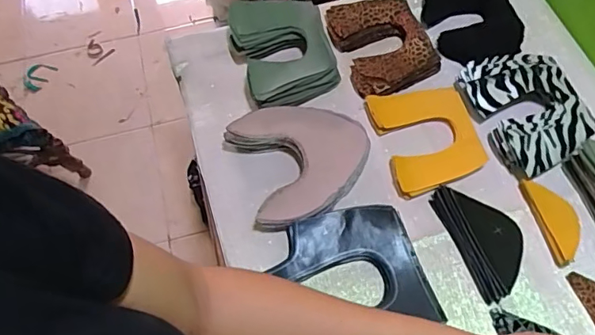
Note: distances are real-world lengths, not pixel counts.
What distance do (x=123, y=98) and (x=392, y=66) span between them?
1.247 metres

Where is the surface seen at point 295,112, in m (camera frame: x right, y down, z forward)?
(-0.002, -0.076, 0.698)

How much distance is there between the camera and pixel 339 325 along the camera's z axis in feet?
1.254

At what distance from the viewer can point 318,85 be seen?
728 mm

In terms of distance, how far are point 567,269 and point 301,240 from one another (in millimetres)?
324

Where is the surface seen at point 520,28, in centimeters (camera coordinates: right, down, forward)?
(34.3, -21.5, 78.1)

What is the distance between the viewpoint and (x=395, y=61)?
29.65 inches

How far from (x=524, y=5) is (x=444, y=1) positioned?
0.125m

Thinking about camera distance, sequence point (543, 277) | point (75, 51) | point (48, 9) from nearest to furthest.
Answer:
point (543, 277)
point (75, 51)
point (48, 9)

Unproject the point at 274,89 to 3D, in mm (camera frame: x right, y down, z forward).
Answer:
(-32, -109, 702)

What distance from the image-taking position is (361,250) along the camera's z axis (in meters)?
0.614

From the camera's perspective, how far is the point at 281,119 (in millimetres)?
687

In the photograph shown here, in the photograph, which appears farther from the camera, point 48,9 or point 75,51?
point 48,9

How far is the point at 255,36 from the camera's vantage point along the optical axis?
2.463ft

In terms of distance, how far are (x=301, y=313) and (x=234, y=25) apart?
19.31 inches

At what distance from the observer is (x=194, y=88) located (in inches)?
31.04

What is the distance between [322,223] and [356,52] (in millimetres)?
313

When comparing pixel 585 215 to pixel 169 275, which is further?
pixel 585 215

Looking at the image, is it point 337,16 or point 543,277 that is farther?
point 337,16

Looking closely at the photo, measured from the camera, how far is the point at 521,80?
70.2 cm

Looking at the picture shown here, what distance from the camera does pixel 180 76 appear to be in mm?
800

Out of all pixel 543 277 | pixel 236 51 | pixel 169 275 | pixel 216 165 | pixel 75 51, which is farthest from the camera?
pixel 75 51

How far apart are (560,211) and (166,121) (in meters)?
1.302
